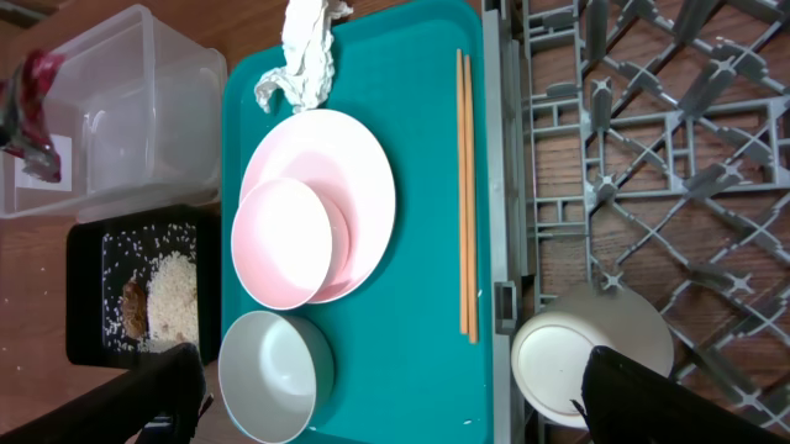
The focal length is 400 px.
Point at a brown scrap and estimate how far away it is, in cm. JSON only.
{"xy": [133, 300], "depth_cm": 50.6}
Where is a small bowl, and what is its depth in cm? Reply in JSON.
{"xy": [290, 241], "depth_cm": 41.7}
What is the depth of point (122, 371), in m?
0.54
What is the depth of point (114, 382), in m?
0.07
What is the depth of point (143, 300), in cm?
51.5
